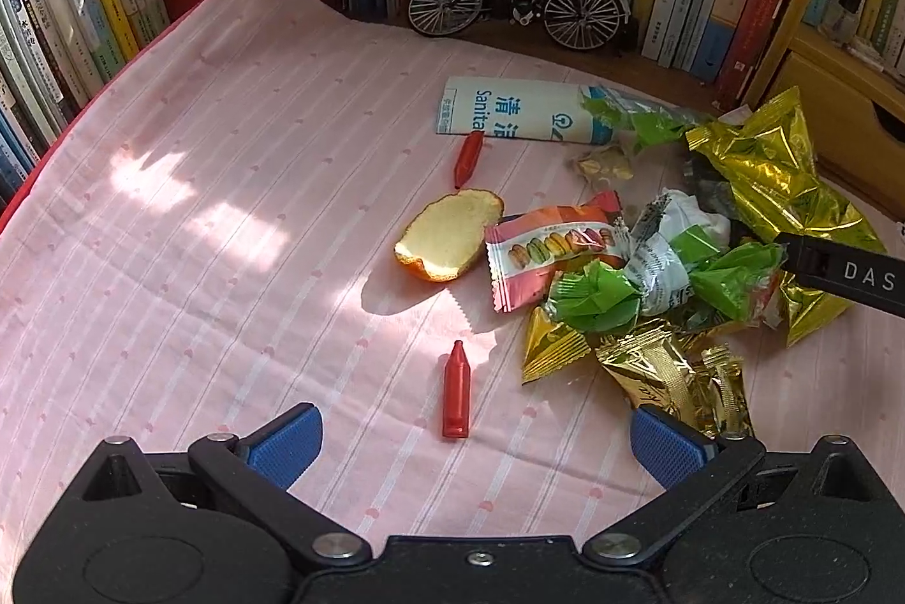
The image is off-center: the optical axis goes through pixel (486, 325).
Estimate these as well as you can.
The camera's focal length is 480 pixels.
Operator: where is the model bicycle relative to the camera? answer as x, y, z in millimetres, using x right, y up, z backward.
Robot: (29, 230, -335)
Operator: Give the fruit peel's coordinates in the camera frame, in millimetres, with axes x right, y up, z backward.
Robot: (-16, 29, -250)
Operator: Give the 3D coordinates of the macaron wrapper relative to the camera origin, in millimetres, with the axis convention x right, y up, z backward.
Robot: (36, 18, -230)
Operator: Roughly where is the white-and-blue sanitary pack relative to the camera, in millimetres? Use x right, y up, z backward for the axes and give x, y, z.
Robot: (24, 117, -300)
